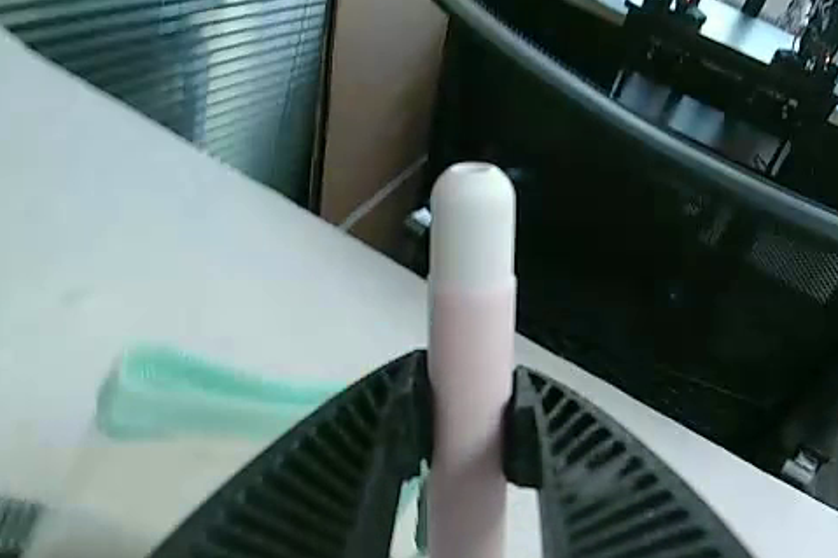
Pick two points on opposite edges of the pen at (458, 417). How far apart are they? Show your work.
Real span ≈ 1.2 cm
Edge pixels: (432, 417), (503, 417)
Apparent span = 503 - 432 = 71 px
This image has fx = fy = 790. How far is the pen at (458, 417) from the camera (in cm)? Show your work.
Depth = focal length · real span / apparent span = 790 · 1.2 / 71 = 13.4 cm
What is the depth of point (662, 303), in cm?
75.2
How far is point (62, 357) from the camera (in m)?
0.501
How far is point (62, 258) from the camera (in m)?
0.568
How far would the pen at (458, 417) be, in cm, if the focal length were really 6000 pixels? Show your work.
Depth = focal length · real span / apparent span = 6000 · 1.2 / 71 = 101.4 cm
